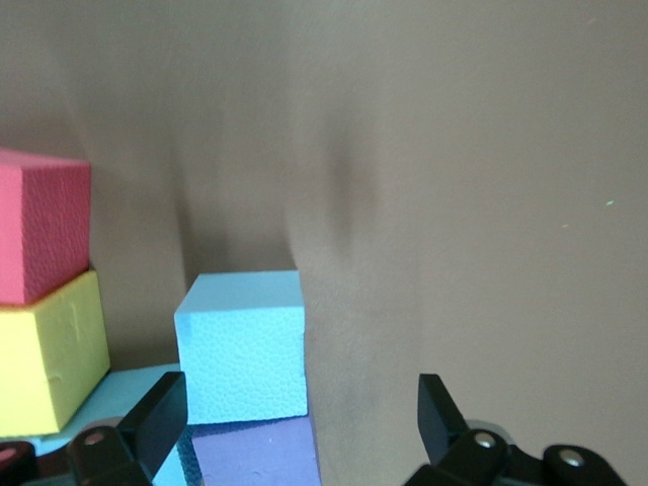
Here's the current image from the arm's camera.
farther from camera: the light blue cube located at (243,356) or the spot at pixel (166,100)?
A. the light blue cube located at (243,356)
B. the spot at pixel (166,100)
B. the spot at pixel (166,100)
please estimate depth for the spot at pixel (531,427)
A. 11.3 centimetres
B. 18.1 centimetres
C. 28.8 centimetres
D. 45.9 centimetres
C. 28.8 centimetres
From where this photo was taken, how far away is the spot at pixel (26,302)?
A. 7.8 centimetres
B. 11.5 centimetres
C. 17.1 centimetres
C. 17.1 centimetres
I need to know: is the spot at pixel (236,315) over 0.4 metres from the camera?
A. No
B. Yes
A. No
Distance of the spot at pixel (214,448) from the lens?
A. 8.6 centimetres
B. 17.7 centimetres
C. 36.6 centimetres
B. 17.7 centimetres
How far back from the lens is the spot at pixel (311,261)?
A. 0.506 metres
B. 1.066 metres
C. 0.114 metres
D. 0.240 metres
D. 0.240 metres
